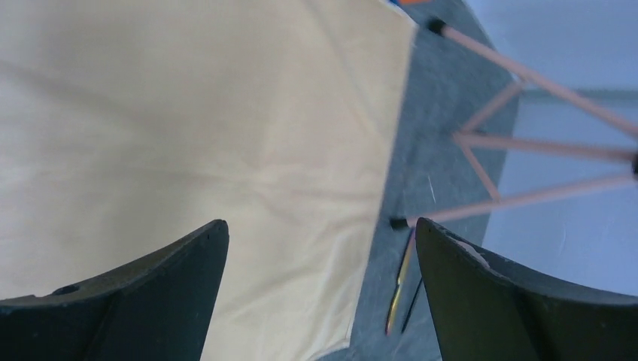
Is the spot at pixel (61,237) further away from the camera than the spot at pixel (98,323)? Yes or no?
Yes
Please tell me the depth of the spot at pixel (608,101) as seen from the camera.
Depth: 75.6 centimetres.
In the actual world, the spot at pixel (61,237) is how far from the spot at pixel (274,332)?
~25.0 centimetres
